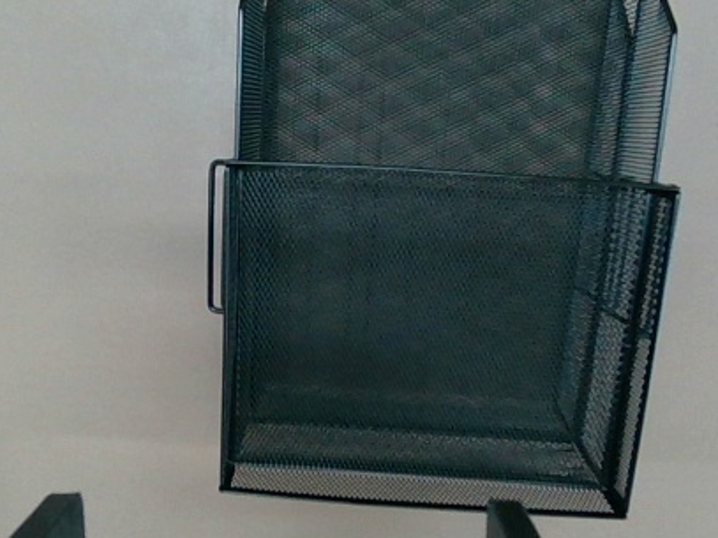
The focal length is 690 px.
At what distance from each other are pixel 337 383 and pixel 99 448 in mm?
211

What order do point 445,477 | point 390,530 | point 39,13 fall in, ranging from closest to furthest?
point 445,477 → point 39,13 → point 390,530

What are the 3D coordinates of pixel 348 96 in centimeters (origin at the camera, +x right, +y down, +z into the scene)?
(-0.8, -12.8, 50.5)

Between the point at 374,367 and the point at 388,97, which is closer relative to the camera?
the point at 388,97

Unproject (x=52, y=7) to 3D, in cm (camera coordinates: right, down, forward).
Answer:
(-22.7, -19.3, 49.3)

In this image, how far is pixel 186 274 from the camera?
537 millimetres

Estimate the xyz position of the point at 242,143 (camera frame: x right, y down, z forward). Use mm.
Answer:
(-69, -75, 404)

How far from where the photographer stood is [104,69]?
50.3 centimetres

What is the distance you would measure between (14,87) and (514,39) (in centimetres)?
37.5

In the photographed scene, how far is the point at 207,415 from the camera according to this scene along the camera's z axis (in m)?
0.562

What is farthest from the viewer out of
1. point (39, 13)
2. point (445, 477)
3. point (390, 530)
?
point (390, 530)

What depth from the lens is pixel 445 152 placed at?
0.515 meters

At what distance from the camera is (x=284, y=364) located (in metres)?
0.547

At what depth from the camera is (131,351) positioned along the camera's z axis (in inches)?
21.68

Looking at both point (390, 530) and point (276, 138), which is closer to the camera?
point (276, 138)

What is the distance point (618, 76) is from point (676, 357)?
0.232m

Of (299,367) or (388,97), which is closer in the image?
(388,97)

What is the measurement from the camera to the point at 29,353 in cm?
55.0

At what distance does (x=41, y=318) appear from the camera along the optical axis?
544 millimetres

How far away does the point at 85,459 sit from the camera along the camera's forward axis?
0.570 m

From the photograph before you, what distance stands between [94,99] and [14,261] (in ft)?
0.479

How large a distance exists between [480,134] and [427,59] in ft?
0.224

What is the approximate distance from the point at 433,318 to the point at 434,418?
3.23 inches
